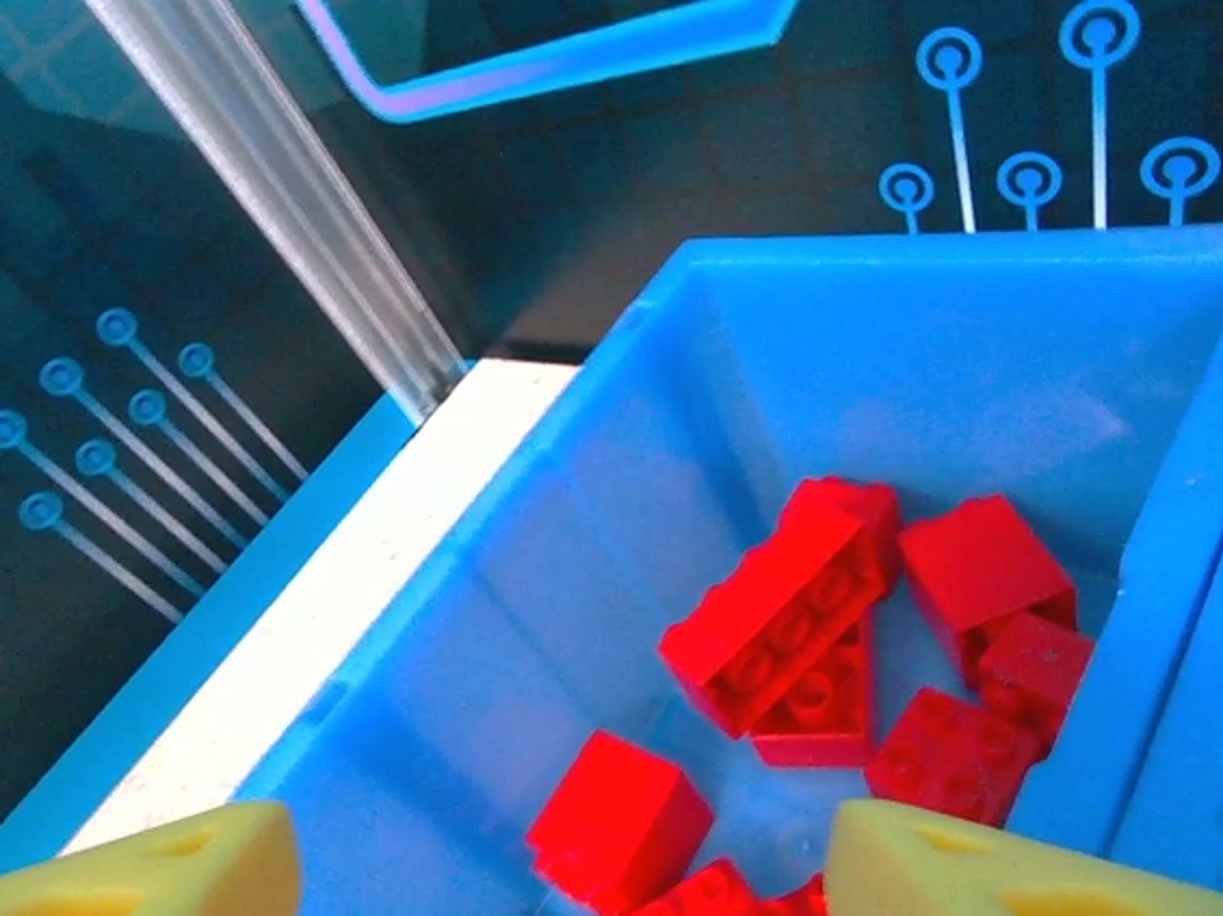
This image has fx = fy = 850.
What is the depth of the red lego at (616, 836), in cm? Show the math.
Actual span ≈ 4.3 cm
Opposite edges: (576, 897), (666, 762)
Span in pixels = sqrt((666 - 576)^2 + (897 - 762)^2) = 162 px
Distance from the camera = focal length * actual span / span in pixels = 850 * 4.3 / 162 = 22.6 cm
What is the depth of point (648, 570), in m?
0.257
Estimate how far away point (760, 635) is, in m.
0.227
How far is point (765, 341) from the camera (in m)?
0.250
